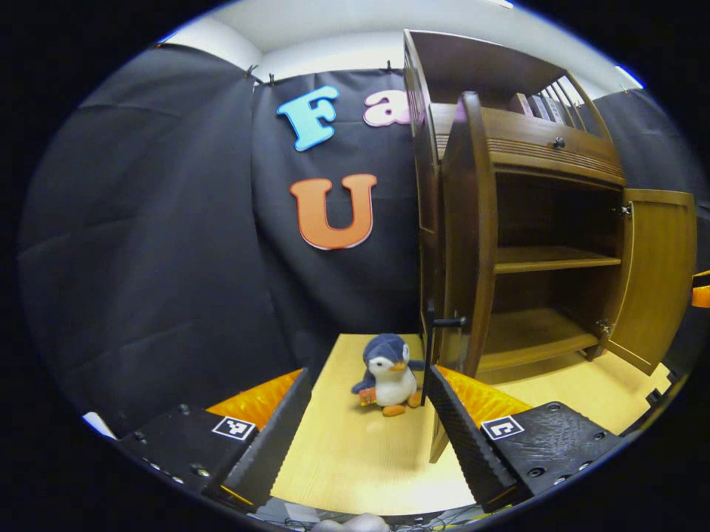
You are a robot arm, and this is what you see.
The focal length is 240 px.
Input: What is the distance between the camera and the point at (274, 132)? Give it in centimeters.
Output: 72.7
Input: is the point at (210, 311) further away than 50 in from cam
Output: nope
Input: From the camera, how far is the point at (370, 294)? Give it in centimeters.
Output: 87.6
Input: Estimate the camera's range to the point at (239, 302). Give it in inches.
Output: 25.9
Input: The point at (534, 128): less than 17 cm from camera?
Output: nope
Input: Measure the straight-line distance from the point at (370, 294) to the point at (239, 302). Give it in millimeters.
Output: 467
